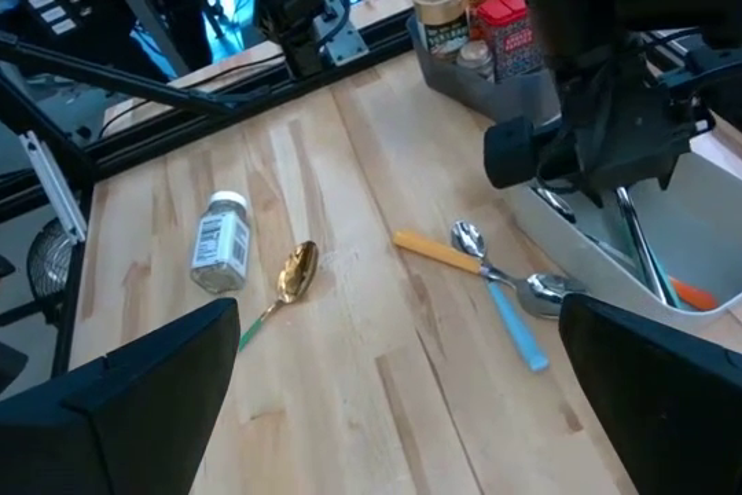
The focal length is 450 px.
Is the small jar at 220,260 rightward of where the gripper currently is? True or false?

false

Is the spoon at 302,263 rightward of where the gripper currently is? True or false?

false

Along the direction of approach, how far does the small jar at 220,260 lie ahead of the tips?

approximately 31.8 cm

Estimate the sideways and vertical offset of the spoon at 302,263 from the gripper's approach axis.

left 7.7 cm and down 11.7 cm

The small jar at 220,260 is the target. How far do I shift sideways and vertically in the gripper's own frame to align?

left 16.1 cm and down 11.7 cm

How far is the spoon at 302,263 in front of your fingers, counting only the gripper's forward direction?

approximately 31.3 cm

